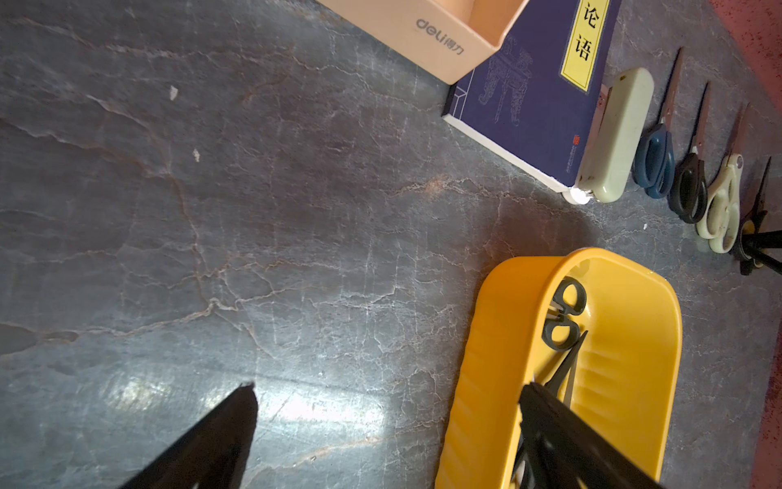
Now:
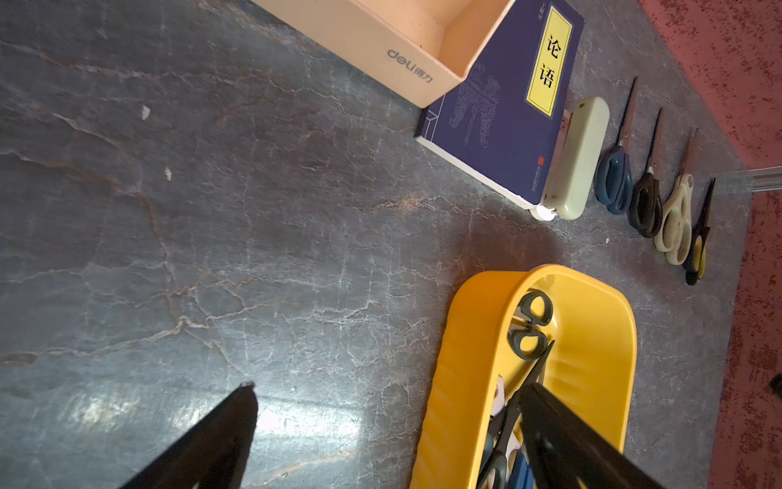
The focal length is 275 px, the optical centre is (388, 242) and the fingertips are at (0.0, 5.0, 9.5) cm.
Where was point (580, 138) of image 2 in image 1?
[620, 115]
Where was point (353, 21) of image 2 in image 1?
out of view
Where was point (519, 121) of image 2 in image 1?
[552, 97]
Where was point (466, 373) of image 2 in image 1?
[497, 361]
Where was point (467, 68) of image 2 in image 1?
[502, 36]
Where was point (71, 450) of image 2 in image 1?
[112, 425]
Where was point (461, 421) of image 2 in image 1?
[492, 409]
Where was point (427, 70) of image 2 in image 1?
[458, 40]
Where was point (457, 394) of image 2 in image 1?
[487, 383]
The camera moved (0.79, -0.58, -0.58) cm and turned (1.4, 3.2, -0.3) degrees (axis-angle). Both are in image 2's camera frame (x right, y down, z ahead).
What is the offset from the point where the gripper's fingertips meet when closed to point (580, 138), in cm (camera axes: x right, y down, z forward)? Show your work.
Same point in image 1: (620, 115)
Lens distortion: small, but non-square pixels can throw off triangulation
Estimated depth ≈ 23.9 cm
Right of the camera ≈ 16.7 cm
Down from the camera ≈ -8.5 cm
From the fingertips = (right, down, depth) - fingertips = (16.7, -8.5, 23.9) - (0.0, 5.0, 9.5) = (16.7, -13.5, 14.4) cm
Would closing now pinch that exact spot? no
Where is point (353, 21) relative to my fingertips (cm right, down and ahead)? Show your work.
Same point in image 1: out of view, so can't triangulate
Estimated depth ≈ 14.6 cm
Right of the camera ≈ -1.8 cm
Down from the camera ≈ -11.0 cm
From the fingertips = (right, down, depth) - fingertips = (-1.8, -11.0, 14.6) - (0.0, 5.0, 9.5) = (-1.8, -16.0, 5.1) cm
Would closing now pinch that exact spot? no
